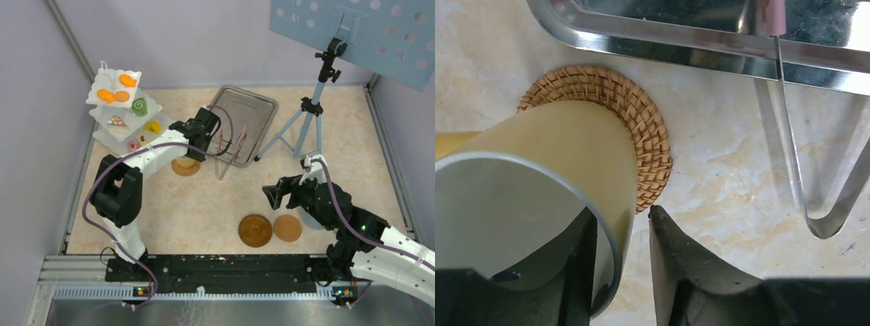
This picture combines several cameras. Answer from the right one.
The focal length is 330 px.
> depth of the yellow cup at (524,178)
About 17.1cm
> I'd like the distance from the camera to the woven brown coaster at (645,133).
About 20.0cm
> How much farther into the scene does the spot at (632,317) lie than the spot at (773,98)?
About 7.6cm
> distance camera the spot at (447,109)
About 22.4cm
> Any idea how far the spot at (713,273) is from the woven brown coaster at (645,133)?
About 13.1cm
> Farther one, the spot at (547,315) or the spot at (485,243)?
The spot at (485,243)
